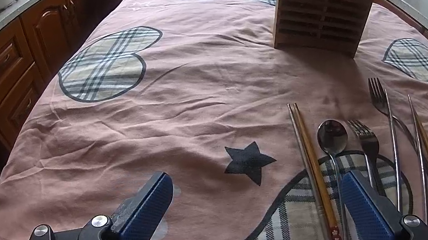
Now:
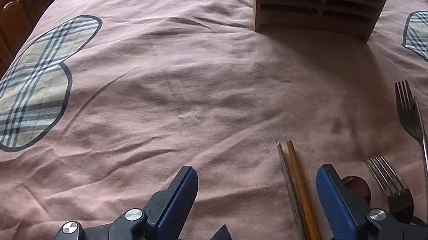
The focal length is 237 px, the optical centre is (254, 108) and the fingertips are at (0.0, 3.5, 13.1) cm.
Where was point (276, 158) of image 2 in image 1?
[286, 112]
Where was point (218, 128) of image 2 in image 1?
[251, 96]
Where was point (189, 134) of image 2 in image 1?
[233, 97]
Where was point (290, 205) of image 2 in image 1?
[294, 136]
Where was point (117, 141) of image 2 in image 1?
[184, 97]
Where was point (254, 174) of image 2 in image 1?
[273, 118]
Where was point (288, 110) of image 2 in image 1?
[294, 90]
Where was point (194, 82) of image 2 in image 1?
[236, 71]
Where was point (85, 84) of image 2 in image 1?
[157, 66]
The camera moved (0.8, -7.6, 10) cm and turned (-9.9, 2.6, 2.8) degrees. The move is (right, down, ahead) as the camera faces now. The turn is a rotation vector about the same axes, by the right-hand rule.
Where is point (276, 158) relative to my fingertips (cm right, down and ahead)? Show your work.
Same point in image 1: (286, 112)
Lens distortion: small
Corrected for the turn = (286, 112) rotated by (9.9, -2.6, -2.8) degrees = (275, 70)
Shift in y = 70 - 158 = -88 px
Pixels from centre = 70 - 108 = -38 px
Depth = (focal length · move down - pixels from centre · move ahead) / shift = (237 · (-7.6) - (-38) · 10) / (-88) = (-1801.2 - (-380)) / (-88) = -1421.2 / (-88) = 16.2 cm
Right of the camera = (x - centre x) · depth / focal length = (276 - 254) · 16.2 / 237 = 1.5 cm
Down from the camera = (y - centre y) · depth / focal length = (158 - 108) · 16.2 / 237 = 3.4 cm
From the fingertips = (right, down, depth) - fingertips = (1.5, 3.4, 16.2) - (0.0, 3.5, 13.1) = (1.5, -0.1, 3.1) cm
Between the fingers? no
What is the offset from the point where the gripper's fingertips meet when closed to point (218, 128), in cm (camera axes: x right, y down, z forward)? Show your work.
Same point in image 1: (251, 96)
Lens distortion: small
Corrected for the turn = (251, 96) rotated by (9.9, -2.6, -2.8) degrees = (238, 55)
Shift in y = 55 - 128 = -73 px
Pixels from centre = 55 - 108 = -53 px
Depth = (focal length · move down - pixels from centre · move ahead) / shift = (237 · (-7.6) - (-53) · 10) / (-73) = (-1801.2 - (-530)) / (-73) = -1271.2 / (-73) = 17.4 cm
Right of the camera = (x - centre x) · depth / focal length = (218 - 254) · 17.4 / 237 = -2.6 cm
Down from the camera = (y - centre y) · depth / focal length = (128 - 108) · 17.4 / 237 = 1.5 cm
From the fingertips = (right, down, depth) - fingertips = (-2.6, 1.5, 17.4) - (0.0, 3.5, 13.1) = (-2.6, -2.0, 4.3) cm
Between the fingers? no
